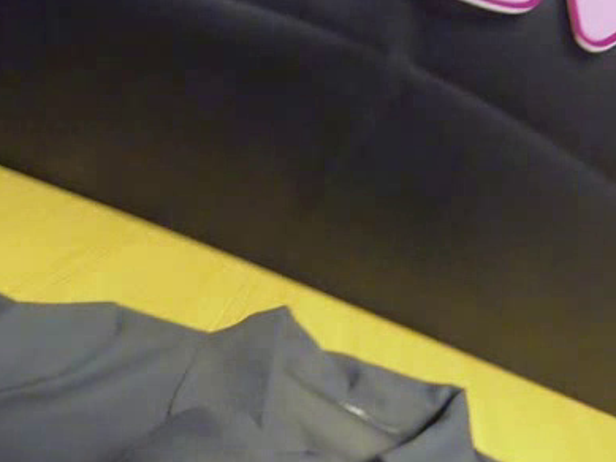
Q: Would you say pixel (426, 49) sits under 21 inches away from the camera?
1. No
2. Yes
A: 2
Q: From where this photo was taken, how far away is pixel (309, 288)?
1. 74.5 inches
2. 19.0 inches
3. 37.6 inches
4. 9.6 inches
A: 2
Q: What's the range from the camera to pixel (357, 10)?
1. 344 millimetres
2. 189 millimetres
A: 1
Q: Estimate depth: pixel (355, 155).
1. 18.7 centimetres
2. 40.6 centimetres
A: 2
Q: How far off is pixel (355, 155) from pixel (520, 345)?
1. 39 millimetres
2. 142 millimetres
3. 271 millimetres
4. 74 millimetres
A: 3
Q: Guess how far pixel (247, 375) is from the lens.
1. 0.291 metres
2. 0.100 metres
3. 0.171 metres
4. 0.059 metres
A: 1
